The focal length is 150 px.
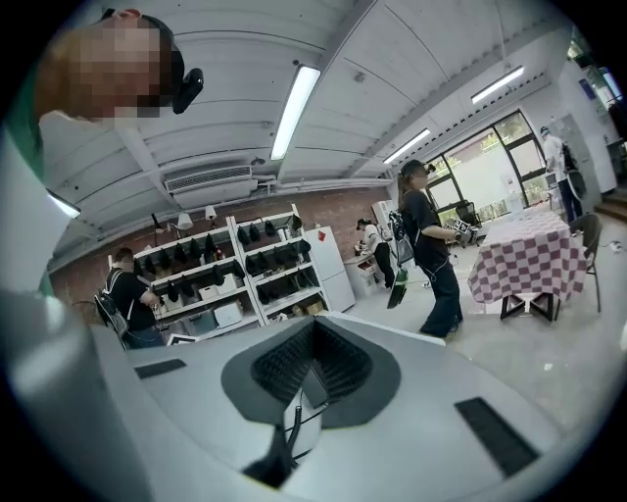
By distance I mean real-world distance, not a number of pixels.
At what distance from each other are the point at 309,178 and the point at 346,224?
1540 millimetres

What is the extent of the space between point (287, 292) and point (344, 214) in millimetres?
2564

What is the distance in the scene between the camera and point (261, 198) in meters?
3.059

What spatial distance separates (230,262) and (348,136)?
9.978 ft

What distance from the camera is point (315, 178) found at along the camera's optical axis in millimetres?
3768

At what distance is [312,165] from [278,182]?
36.51 inches

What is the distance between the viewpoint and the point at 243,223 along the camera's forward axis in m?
2.091

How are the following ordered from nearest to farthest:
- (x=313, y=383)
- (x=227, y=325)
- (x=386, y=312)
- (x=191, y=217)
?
(x=313, y=383)
(x=227, y=325)
(x=386, y=312)
(x=191, y=217)

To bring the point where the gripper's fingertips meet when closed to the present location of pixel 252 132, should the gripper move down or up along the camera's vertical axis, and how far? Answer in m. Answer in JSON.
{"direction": "up", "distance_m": 1.688}

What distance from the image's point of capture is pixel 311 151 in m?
2.624

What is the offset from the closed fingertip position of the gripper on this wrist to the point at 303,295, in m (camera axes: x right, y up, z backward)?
(-0.194, -0.733, -2.166)

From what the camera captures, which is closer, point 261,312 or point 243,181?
point 261,312

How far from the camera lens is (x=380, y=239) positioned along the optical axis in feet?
8.877

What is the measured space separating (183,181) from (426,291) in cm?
430.9

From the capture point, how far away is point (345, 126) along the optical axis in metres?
2.159

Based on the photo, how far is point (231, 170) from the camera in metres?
2.009

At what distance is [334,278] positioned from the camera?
2584 millimetres

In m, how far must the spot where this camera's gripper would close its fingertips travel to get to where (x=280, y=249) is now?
2.204

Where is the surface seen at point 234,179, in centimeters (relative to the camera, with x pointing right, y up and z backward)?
(-137.8, 112.5, -220.1)

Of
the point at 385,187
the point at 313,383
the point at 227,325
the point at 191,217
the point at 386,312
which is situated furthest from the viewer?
the point at 385,187

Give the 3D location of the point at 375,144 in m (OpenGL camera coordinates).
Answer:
(1.364, 2.318, -2.847)

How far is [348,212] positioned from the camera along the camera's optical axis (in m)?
3.970

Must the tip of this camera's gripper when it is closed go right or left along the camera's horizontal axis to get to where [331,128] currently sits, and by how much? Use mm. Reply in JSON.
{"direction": "right", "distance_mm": 277}

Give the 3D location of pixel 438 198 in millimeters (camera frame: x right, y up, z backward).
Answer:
(3963, 1542, -3849)

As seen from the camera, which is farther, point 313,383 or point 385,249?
point 385,249

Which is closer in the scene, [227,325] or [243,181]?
[227,325]

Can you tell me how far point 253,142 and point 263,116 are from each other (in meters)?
0.506
